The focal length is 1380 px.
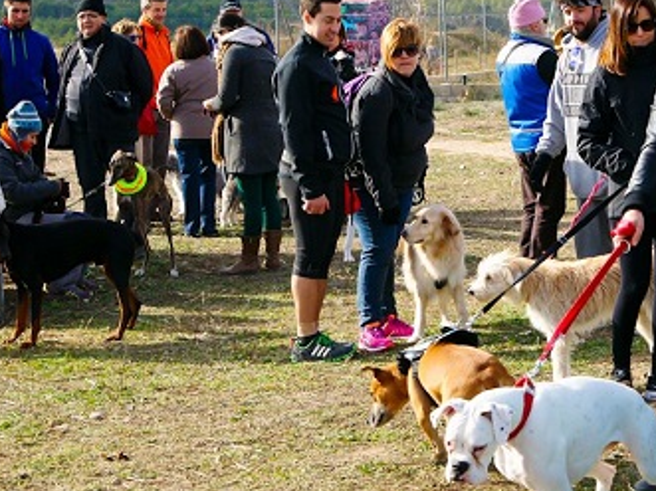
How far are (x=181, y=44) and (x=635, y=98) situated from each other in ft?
20.3

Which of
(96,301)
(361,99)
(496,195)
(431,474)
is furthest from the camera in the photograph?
(496,195)

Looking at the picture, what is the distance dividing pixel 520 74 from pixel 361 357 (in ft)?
7.04

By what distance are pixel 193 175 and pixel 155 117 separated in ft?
1.93

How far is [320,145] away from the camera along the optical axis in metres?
7.39

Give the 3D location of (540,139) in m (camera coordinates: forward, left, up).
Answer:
(8.16, -1.27, 0.63)

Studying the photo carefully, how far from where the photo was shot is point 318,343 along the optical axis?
7750 millimetres

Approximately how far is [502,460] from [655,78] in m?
2.44

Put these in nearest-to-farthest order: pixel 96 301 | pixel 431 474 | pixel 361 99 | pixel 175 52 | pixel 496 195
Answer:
1. pixel 431 474
2. pixel 361 99
3. pixel 96 301
4. pixel 175 52
5. pixel 496 195

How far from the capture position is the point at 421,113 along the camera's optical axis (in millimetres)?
7655

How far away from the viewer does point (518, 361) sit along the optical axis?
7500 mm

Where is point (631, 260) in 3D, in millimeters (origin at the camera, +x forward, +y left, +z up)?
(6215, -1385, -69)

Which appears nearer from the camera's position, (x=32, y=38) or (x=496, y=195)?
(x=32, y=38)

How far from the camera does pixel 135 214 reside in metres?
10.8

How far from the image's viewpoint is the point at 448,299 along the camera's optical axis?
8.35m

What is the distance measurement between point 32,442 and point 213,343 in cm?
204

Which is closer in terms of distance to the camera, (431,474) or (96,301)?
(431,474)

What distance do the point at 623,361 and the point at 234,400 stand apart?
77.8 inches

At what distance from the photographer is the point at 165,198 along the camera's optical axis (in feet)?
36.9

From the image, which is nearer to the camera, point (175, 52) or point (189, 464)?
point (189, 464)

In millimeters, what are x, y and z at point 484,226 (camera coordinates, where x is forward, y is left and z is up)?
(12173, -1389, 166)

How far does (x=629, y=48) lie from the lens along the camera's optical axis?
6130mm

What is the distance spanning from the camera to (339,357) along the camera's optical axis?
25.4ft
